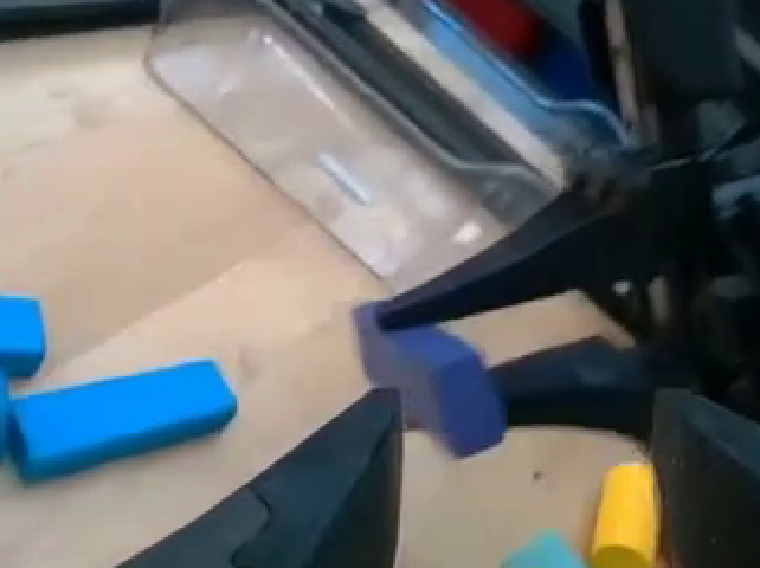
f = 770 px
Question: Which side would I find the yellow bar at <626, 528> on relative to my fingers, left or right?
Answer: Right

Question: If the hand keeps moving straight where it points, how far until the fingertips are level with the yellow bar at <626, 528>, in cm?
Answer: Roughly 20cm

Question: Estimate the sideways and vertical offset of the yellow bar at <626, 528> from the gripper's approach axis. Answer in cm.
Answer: Right: 7cm, down: 16cm

